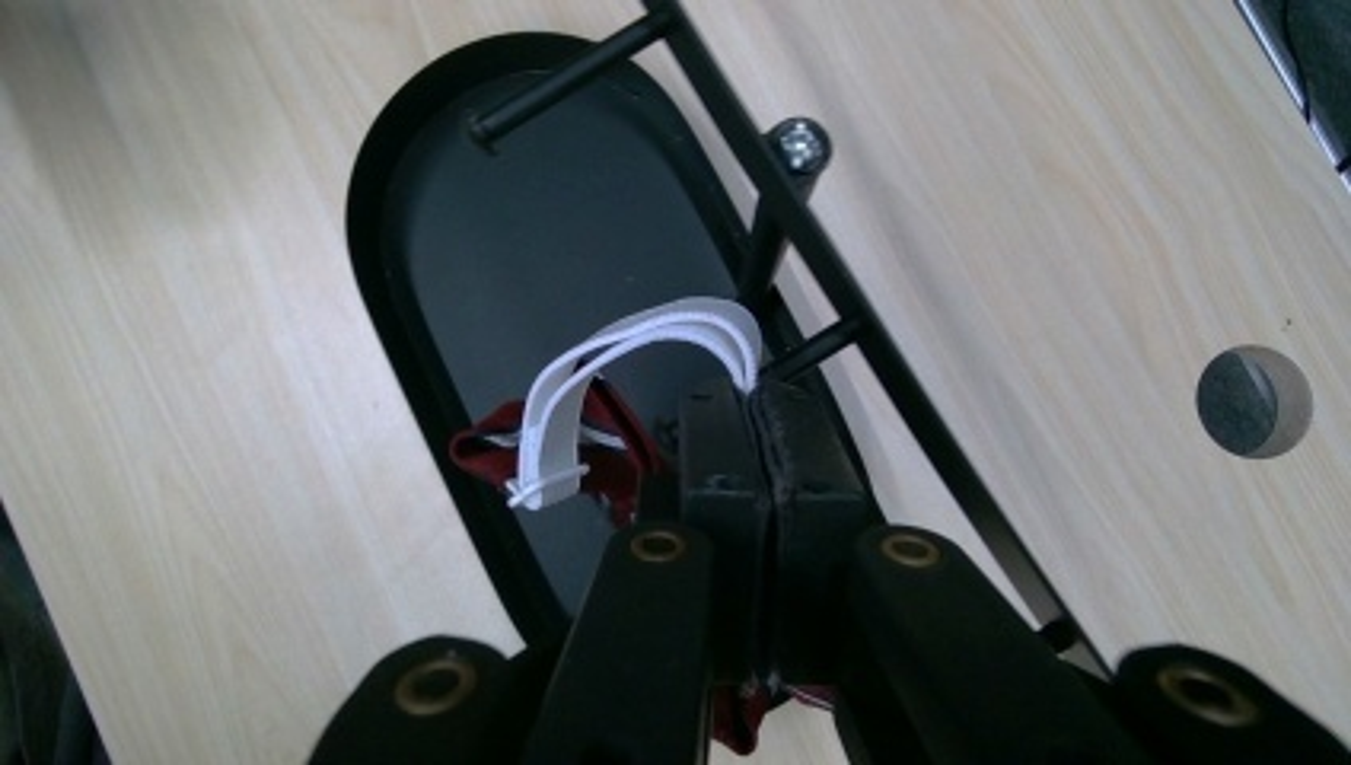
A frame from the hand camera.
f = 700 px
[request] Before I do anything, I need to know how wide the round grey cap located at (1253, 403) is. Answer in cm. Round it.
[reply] I'd say 5 cm.
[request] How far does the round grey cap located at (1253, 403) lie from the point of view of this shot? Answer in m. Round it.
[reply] Somewhere near 0.30 m.
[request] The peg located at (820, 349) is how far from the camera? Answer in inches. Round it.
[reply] 4 in from the camera.
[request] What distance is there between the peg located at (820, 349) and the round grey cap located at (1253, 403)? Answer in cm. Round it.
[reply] Somewhere around 30 cm.
